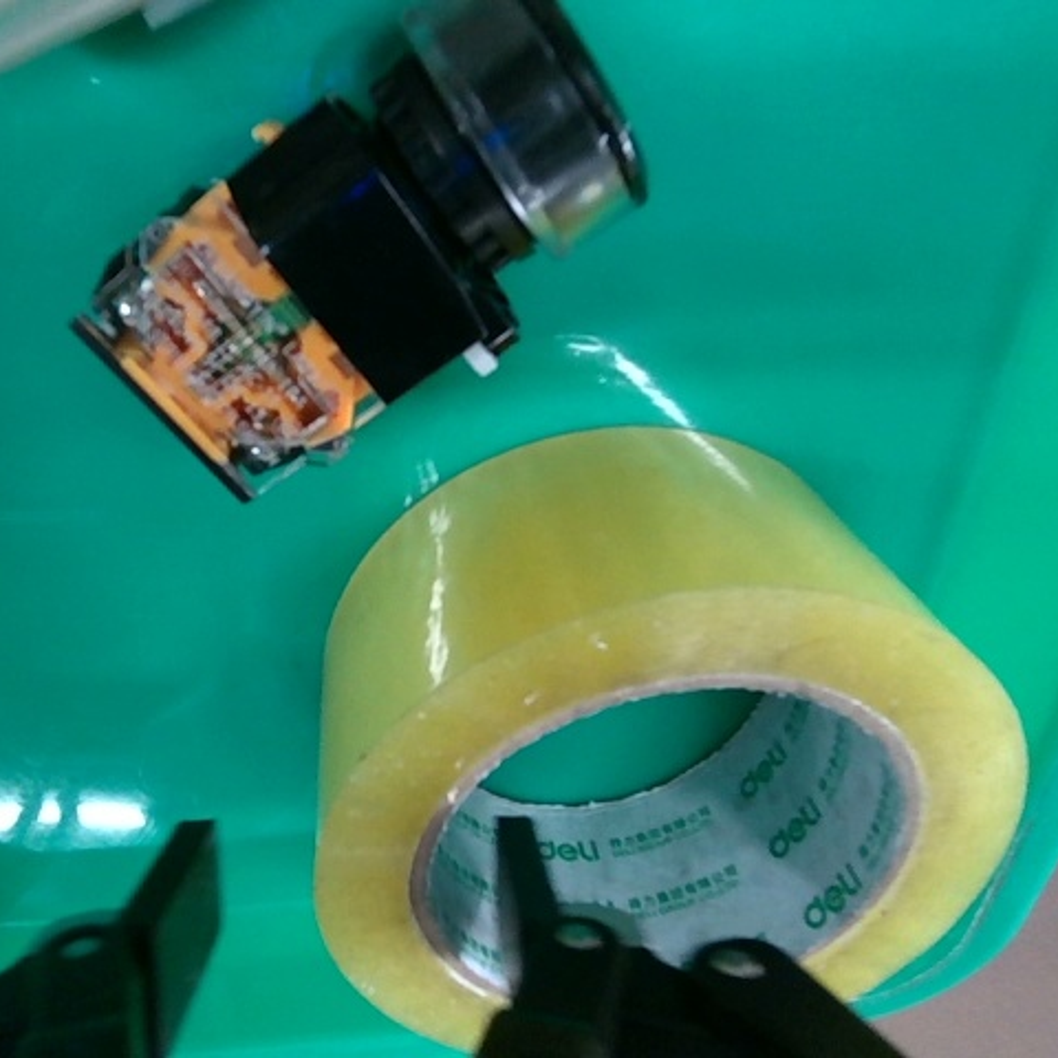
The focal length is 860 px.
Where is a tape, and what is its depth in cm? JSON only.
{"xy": [596, 571], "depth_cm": 11.5}
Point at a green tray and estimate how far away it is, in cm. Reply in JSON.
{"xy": [3, 644], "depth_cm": 15.7}
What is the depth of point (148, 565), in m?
0.150
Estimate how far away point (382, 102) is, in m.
0.094
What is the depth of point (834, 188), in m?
0.123
